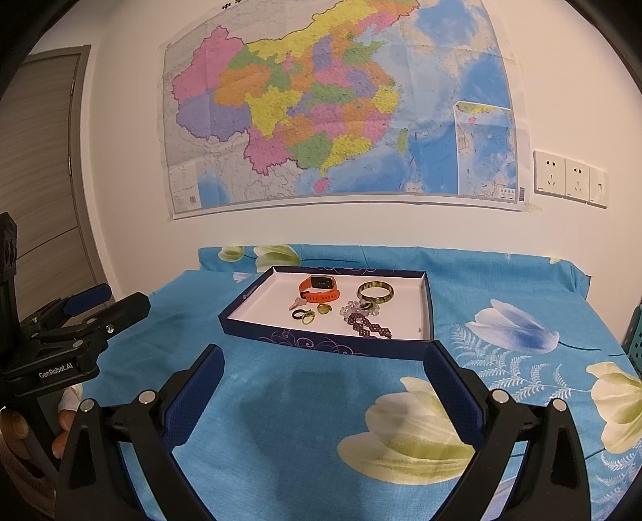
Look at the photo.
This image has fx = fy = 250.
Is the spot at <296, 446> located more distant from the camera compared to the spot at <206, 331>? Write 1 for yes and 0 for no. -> 0
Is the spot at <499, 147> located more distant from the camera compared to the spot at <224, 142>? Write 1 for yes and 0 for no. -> 0
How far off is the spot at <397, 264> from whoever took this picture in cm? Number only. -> 47.6
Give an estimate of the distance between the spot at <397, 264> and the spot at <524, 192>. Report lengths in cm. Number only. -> 31.8
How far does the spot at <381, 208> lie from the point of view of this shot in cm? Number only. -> 46.8
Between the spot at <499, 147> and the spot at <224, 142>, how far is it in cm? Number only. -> 61.3
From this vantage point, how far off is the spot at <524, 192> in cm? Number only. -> 34.6
